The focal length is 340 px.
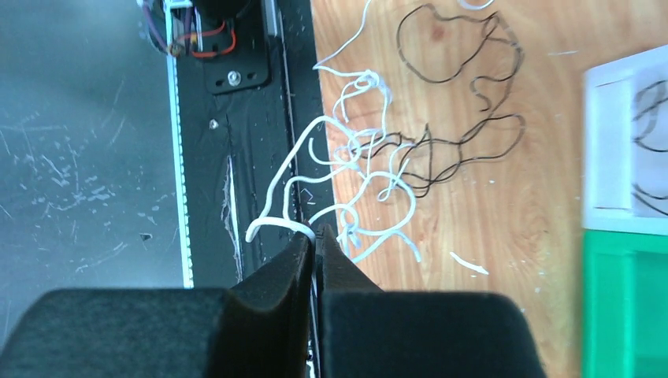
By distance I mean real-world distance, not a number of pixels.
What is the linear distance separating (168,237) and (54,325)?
1.164 ft

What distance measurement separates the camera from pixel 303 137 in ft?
1.09

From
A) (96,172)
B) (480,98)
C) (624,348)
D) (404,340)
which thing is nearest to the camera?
(404,340)

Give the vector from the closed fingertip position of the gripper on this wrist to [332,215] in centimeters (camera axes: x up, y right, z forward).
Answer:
(-0.7, 0.8, 17.4)

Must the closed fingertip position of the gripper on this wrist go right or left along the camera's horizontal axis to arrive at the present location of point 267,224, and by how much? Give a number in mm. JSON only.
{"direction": "left", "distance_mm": 56}

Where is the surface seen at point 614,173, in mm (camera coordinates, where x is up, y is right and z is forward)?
(9, 198, 234)

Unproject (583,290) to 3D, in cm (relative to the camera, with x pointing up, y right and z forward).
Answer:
(-7.6, 18.5, 24.6)

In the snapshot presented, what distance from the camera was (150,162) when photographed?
1.194ft

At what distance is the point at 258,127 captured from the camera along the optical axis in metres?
0.34

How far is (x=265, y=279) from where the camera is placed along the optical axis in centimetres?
8.5

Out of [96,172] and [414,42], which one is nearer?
[414,42]

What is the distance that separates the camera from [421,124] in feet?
1.00

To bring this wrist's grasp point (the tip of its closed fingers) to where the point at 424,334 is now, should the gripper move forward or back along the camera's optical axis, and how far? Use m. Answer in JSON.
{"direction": "back", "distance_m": 0.118}

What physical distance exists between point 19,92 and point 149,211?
0.797 feet

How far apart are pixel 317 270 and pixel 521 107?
271mm

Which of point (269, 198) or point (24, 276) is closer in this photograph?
point (269, 198)

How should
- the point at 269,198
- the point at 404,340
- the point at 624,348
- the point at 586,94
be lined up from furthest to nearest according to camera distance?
the point at 269,198, the point at 586,94, the point at 624,348, the point at 404,340

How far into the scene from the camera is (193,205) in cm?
34.8

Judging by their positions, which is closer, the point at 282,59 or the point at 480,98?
the point at 480,98

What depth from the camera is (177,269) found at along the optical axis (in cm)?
34.8

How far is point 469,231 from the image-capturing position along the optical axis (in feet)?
0.95

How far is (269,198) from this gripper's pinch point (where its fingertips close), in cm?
19.3

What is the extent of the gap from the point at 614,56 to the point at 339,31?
235 millimetres

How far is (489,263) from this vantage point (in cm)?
28.5

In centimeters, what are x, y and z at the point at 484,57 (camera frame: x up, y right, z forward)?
(11.5, 13.6, 29.8)

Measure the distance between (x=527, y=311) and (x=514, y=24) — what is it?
0.24m

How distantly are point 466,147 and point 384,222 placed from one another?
97 millimetres
